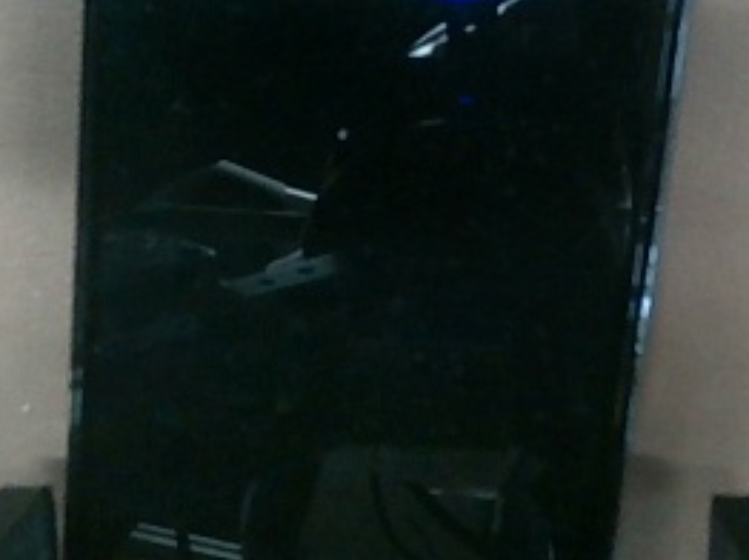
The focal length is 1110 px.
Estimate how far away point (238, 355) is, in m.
0.14
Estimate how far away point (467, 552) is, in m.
0.14
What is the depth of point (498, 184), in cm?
13.2
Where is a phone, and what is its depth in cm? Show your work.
Location: (375, 121)
Opposite edges: (76, 329), (638, 351)
Span in pixels = √((638 - 76)² + (351 - 329)²) = 562 px
Actual span ≈ 7.0 cm
Distance = focal length × actual span / span in pixels = 1110 × 7.0 / 562 = 13.8 cm
